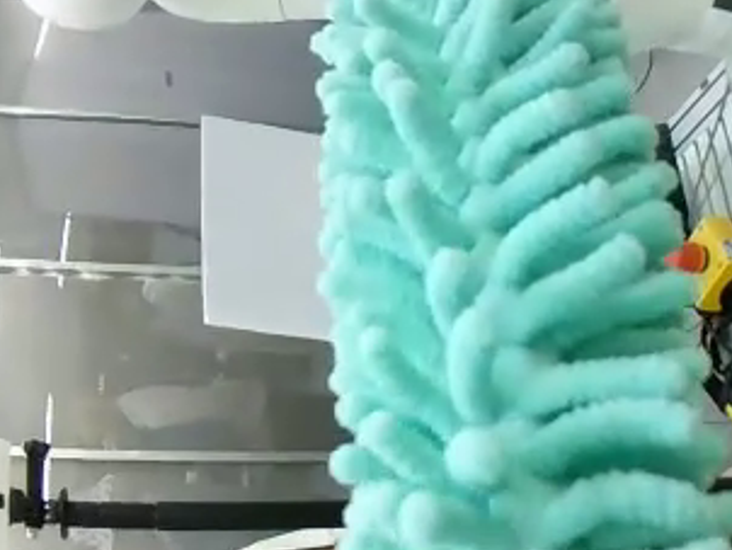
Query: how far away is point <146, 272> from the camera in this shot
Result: About 2.85 meters.
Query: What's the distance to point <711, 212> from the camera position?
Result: About 0.94 meters.
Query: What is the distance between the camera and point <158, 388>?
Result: About 2.68 meters.
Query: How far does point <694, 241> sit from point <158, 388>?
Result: About 2.09 meters.
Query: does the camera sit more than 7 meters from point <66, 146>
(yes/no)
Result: No.
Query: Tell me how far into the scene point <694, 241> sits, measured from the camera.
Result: About 0.88 meters.
